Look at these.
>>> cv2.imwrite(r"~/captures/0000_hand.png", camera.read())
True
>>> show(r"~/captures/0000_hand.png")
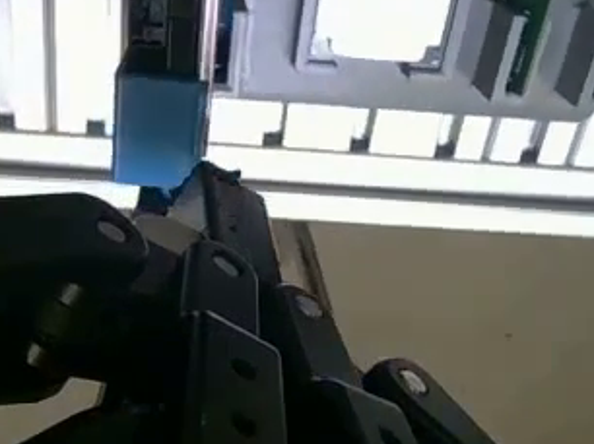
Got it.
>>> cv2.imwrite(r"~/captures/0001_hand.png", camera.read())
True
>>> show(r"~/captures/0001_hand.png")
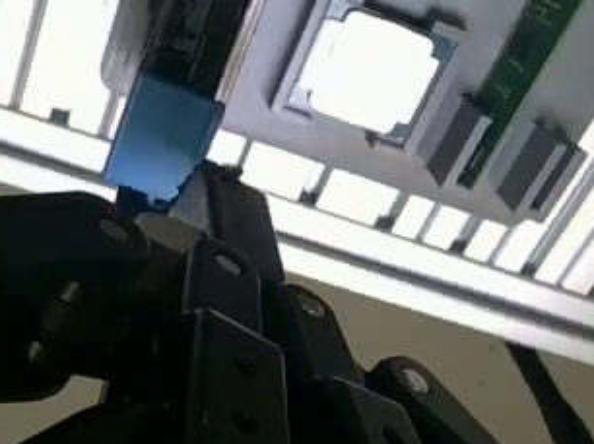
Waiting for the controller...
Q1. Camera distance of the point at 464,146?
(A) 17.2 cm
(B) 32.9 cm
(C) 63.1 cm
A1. B

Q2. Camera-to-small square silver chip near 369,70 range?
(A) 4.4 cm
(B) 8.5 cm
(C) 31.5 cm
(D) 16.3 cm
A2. C

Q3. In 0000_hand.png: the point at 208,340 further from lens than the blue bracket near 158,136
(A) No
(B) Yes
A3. A

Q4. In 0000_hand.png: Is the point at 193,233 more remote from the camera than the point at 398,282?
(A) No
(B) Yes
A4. A

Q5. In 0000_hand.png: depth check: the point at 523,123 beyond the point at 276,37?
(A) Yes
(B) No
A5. A

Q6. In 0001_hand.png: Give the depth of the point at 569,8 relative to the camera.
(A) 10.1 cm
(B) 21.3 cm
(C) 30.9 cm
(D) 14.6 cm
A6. C

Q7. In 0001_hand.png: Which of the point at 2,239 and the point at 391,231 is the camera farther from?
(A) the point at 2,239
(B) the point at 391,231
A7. B

